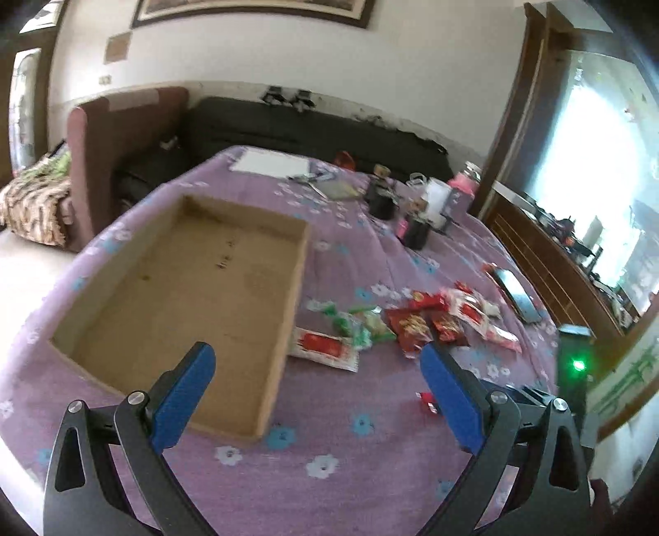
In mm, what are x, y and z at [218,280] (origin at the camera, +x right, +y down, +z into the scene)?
(-114, 11, 276)

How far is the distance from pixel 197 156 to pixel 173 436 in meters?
1.669

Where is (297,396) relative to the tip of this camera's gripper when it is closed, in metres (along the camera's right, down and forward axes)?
(-0.017, 0.074, 0.070)

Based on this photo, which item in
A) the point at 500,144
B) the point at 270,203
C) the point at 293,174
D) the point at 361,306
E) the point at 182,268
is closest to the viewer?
the point at 182,268

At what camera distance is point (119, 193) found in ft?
3.313

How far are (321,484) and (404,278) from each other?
31.1 centimetres

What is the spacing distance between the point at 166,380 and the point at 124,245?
0.243m

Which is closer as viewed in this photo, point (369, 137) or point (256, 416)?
point (256, 416)

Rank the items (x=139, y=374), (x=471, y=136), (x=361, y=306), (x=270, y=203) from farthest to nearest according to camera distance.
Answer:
(x=471, y=136)
(x=270, y=203)
(x=361, y=306)
(x=139, y=374)

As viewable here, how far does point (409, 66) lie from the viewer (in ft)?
4.042

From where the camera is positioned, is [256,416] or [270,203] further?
[270,203]

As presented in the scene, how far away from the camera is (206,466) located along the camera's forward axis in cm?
13.1

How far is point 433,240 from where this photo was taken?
1.605 feet

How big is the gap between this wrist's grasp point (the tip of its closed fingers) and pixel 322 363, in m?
0.112

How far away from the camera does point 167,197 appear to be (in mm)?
377

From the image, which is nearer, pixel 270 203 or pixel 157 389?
pixel 157 389

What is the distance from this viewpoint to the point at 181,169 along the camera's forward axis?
4.002 ft

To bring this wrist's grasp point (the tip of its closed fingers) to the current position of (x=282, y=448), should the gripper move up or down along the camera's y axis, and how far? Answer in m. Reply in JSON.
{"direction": "down", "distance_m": 0.103}

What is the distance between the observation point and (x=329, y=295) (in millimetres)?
312

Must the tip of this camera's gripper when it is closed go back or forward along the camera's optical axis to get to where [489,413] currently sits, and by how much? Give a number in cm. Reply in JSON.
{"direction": "back", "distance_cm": 7.4}

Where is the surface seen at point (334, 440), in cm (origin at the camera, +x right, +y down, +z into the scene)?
(1.4, 13.9, 17.5)

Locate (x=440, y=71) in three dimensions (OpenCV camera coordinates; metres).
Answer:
(0.864, -1.400, 1.214)

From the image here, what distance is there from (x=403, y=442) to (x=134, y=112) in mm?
1618

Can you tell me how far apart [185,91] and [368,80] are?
1.289 metres

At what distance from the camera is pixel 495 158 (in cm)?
132.0

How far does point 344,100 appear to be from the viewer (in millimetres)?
1432

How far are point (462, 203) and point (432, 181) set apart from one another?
0.299 feet
